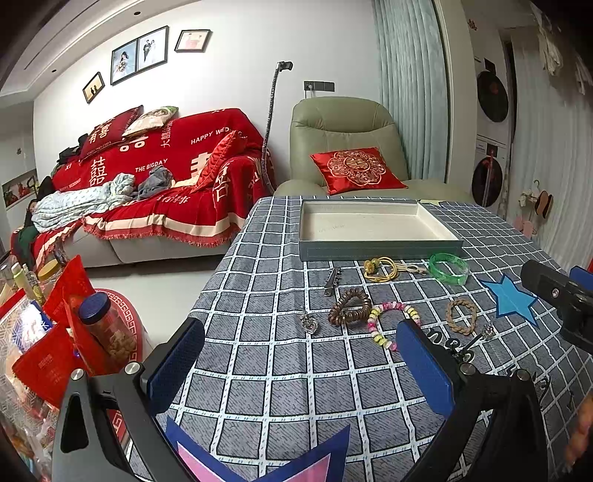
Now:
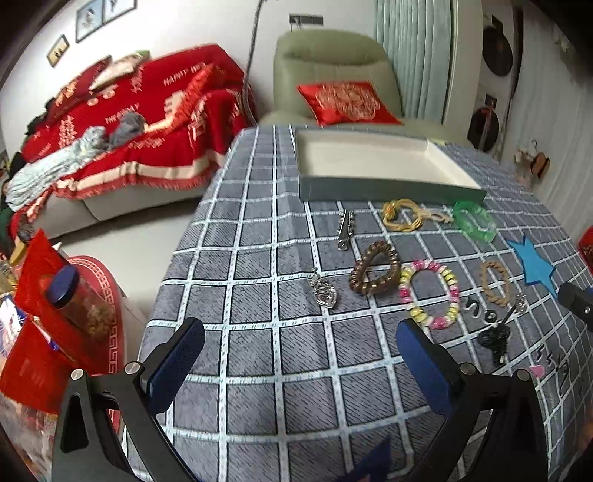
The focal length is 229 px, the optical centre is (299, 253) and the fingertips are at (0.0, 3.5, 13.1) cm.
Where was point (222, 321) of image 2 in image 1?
[234, 339]
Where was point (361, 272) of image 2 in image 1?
[338, 310]
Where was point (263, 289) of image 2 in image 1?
[265, 320]
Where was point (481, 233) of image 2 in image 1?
[455, 278]
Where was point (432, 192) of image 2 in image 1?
[414, 248]
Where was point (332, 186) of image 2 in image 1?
[326, 249]
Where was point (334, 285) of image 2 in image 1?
[317, 319]
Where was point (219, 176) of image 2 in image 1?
[239, 239]
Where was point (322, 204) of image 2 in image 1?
[318, 263]
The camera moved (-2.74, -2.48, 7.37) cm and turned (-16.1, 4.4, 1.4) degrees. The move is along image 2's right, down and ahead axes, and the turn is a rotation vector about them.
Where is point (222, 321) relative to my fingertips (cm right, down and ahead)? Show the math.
Match in image 1: (234, 339)
Lens distortion: too large to triangulate
Estimated depth ≈ 16.8 cm
Right of the camera ≈ -6.0 cm
Down from the camera ≈ 5.3 cm
Offset = (right, down, depth) - fingertips = (-6.0, 5.3, 16.8) - (0.0, 3.5, 13.1) = (-6.0, 1.8, 3.7) cm
Would the fingertips close on that exact spot? no
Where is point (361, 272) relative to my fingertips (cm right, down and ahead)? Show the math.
Match in image 1: (338, 310)
Lens distortion: small
Without the rotation = (338, 310) rotated by (16.1, -4.4, -1.4) degrees = (320, 244)
Shift in x = 320 - 361 = -41 px
Pixels from centre = 320 - 299 = 21 px
Depth = (focal length × move right - pixels from centre × move ahead) / shift = (229 × (-2.74) - 21 × 7.37) / (-41) = (-627.46 - 154.77) / (-41) = -782.23 / (-41) = 19.1 cm
Right of the camera = (x - centre x) × depth / focal length = (361 - 299) × 19.1 / 229 = 5.2 cm
Down from the camera = (y - centre y) × depth / focal length = (272 - 253) × 19.1 / 229 = 1.6 cm
Offset = (right, down, depth) - fingertips = (5.2, 1.6, 19.1) - (0.0, 3.5, 13.1) = (5.2, -1.9, 6.0) cm
Would the fingertips close on that exact spot? no
